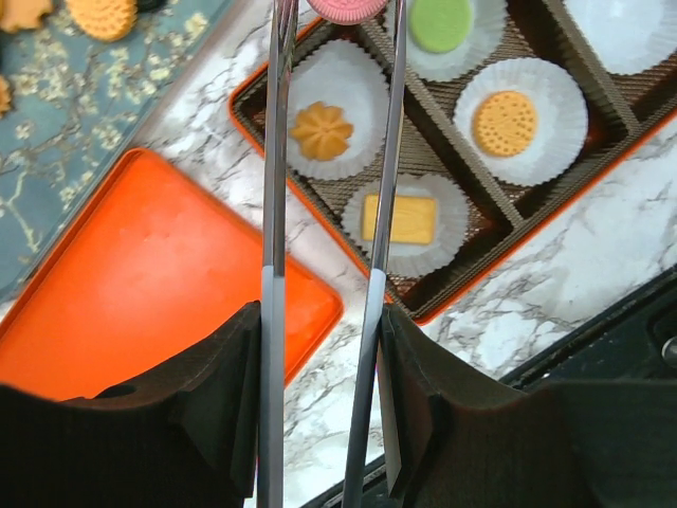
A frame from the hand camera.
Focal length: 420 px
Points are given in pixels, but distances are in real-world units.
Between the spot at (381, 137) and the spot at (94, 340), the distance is eleven inches.
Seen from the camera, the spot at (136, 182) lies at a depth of twelve inches.
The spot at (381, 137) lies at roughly twelve inches from the camera.
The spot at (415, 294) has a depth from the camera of thirteen inches.
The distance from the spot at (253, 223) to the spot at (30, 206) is seven inches.
